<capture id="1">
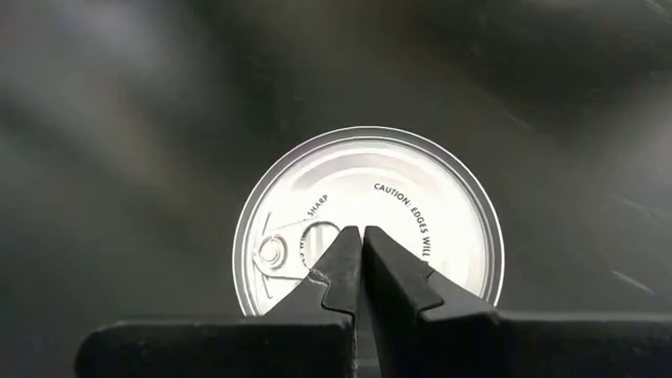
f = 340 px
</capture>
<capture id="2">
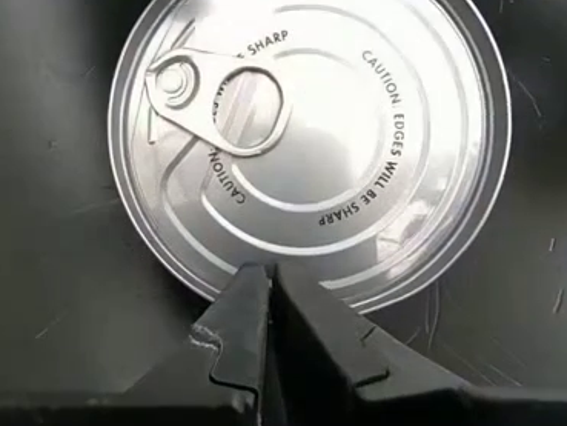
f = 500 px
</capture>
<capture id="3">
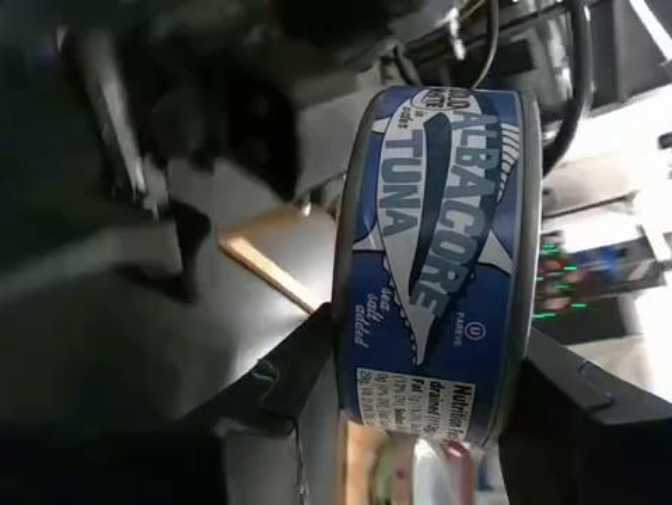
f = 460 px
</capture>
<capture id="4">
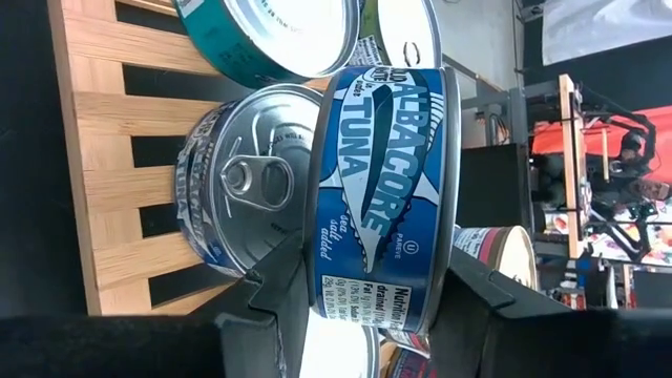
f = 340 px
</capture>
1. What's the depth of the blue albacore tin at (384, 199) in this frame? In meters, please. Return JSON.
{"value_m": 0.078}
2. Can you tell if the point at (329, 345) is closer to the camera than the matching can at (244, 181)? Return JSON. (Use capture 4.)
{"value": false}
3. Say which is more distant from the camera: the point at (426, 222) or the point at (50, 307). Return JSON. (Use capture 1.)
{"value": "point at (50, 307)"}
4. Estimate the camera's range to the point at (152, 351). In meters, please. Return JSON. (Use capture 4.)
{"value_m": 0.036}
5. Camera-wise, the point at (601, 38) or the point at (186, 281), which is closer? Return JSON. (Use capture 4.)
{"value": "point at (186, 281)"}
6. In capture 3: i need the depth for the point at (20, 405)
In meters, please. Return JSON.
{"value_m": 0.301}
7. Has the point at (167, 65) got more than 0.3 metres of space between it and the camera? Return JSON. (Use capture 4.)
{"value": false}
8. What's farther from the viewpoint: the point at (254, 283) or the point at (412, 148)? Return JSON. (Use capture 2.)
{"value": "point at (412, 148)"}
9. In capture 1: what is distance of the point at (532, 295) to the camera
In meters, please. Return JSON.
{"value_m": 0.125}
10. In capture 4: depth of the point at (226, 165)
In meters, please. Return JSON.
{"value_m": 0.119}
